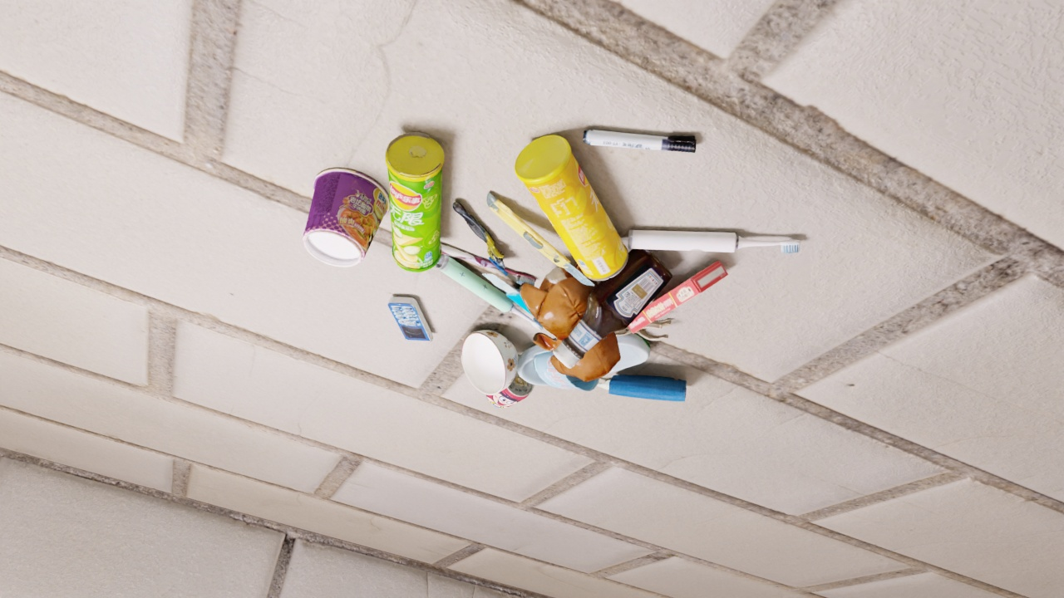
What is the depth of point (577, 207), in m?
0.930
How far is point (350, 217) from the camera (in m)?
0.991
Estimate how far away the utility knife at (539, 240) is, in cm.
104.3
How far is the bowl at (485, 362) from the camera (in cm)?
132.6
